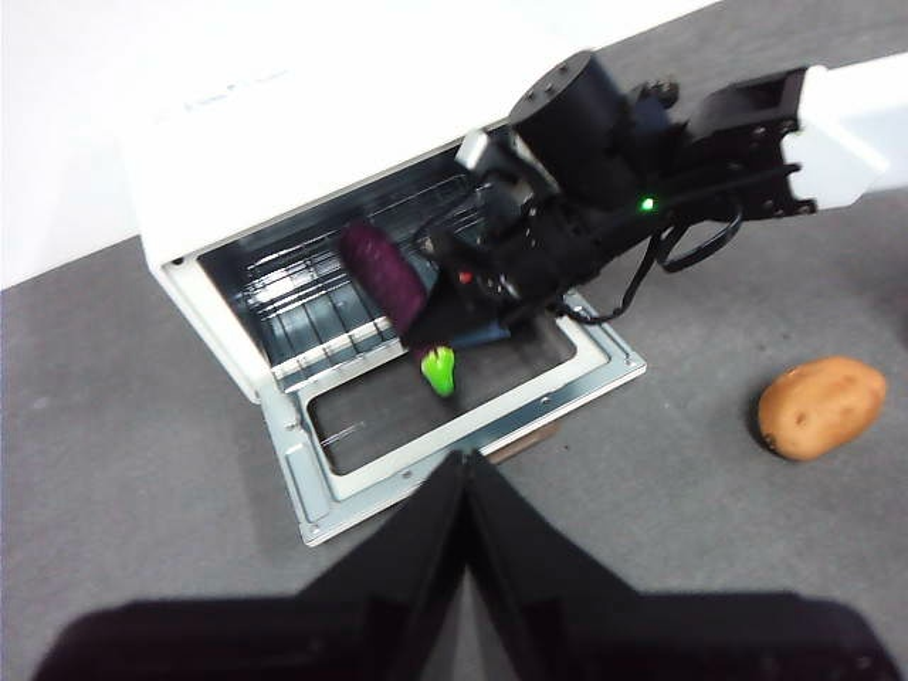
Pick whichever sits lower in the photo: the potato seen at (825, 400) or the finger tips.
the finger tips
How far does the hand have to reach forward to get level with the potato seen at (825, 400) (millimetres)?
302
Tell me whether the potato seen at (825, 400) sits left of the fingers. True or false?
false
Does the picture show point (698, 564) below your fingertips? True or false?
true
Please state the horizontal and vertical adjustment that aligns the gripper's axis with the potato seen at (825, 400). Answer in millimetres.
249 right and 125 down
